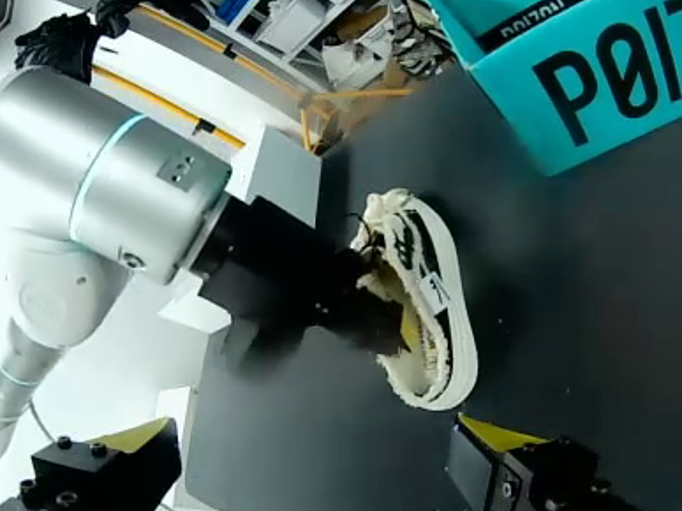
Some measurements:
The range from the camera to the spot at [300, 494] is 15.7 in.
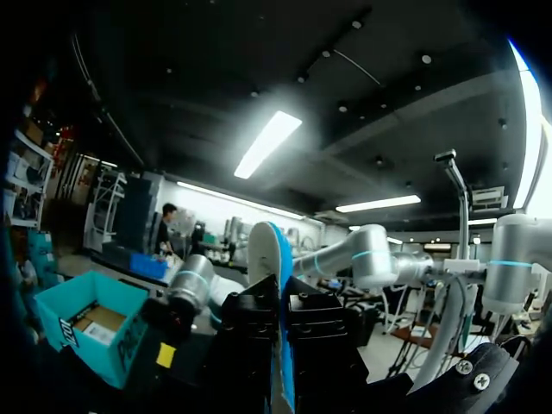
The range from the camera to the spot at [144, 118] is 102.8 in.
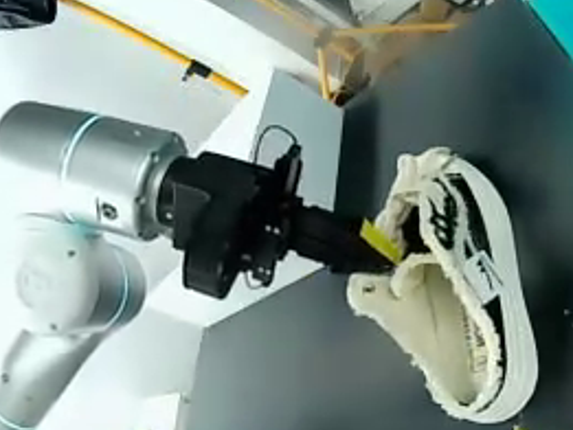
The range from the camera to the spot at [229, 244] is 12.5 in.
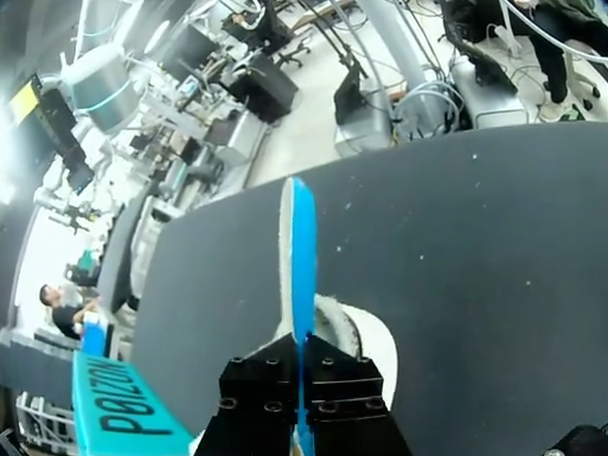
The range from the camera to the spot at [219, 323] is 10.9 in.
